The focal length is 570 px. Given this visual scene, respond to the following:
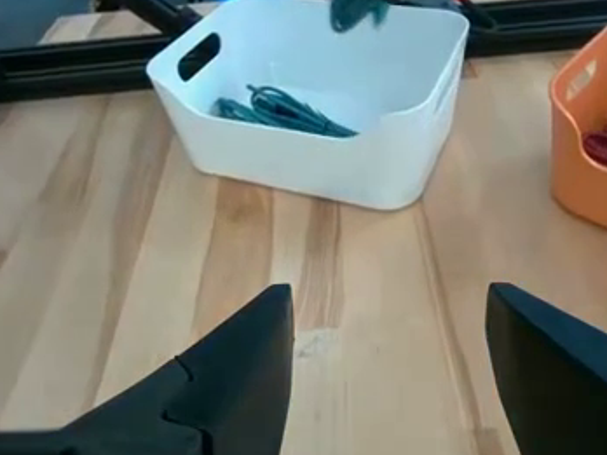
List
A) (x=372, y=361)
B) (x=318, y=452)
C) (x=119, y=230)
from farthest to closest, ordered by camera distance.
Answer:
(x=119, y=230) > (x=372, y=361) > (x=318, y=452)

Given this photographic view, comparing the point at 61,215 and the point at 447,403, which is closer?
the point at 447,403

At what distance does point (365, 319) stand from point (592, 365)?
9.44 inches

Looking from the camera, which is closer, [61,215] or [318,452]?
[318,452]

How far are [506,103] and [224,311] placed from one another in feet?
0.915

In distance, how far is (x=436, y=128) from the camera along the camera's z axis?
0.359m

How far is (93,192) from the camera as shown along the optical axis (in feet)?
1.387

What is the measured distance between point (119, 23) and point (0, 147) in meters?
0.216

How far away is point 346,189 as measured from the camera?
367mm

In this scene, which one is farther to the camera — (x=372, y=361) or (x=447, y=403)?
(x=372, y=361)

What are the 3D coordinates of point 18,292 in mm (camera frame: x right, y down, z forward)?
(-173, 39, 360)

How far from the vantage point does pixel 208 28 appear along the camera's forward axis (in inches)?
17.11

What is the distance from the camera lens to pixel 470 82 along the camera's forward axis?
1.541 feet

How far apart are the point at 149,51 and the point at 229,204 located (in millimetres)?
230

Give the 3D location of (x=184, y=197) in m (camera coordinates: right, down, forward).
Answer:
(-0.083, -0.021, 0.405)

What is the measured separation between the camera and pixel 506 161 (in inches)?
15.46

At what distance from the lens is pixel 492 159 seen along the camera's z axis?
1.294ft

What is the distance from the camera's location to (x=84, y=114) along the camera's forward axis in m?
0.504

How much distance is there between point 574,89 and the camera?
0.340m

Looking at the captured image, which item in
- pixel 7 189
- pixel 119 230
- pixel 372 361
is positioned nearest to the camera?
pixel 372 361

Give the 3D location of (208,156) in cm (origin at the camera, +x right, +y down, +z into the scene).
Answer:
(-6.5, -5.0, 40.2)

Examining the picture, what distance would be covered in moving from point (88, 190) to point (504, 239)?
0.294 meters

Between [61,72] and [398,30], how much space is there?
312 mm
